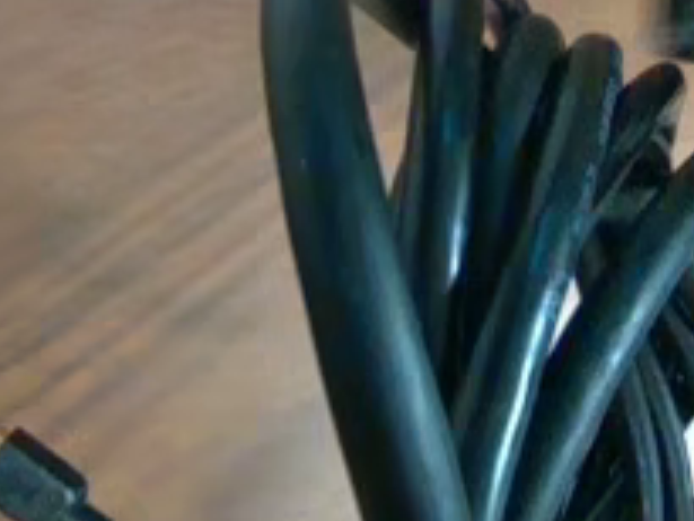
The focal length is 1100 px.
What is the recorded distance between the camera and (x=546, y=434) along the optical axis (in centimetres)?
10.2

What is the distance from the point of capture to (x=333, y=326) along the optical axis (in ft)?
0.274

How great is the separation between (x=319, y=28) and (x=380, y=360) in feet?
0.089

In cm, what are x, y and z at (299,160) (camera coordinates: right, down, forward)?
(-0.3, -0.8, 8.8)

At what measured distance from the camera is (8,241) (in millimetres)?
317

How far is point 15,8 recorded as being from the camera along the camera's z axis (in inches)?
13.34

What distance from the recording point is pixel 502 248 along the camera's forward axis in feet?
0.337

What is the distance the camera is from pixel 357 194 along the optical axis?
0.086 meters

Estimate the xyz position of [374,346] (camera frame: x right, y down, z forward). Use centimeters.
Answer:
(0.2, 0.6, 8.2)

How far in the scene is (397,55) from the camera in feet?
1.278

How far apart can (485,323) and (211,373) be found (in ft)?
0.773

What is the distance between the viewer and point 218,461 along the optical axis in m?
0.321

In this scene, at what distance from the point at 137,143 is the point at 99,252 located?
37 millimetres

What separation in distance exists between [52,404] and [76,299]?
0.100 ft

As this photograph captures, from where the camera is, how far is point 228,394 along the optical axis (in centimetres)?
32.8

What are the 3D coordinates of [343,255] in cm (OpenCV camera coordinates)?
(0.0, 0.0, 8.4)
